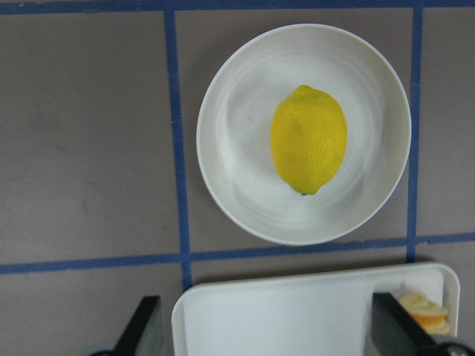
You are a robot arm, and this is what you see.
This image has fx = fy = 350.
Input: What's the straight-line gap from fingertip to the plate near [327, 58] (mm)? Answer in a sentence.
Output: The plate near [327, 58] sits 242 mm from the gripper's fingertips.
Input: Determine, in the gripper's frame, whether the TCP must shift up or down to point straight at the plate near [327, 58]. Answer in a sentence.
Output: In the gripper's frame, pointing straight at the plate near [327, 58] requires the gripper to move up.
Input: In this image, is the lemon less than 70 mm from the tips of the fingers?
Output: No
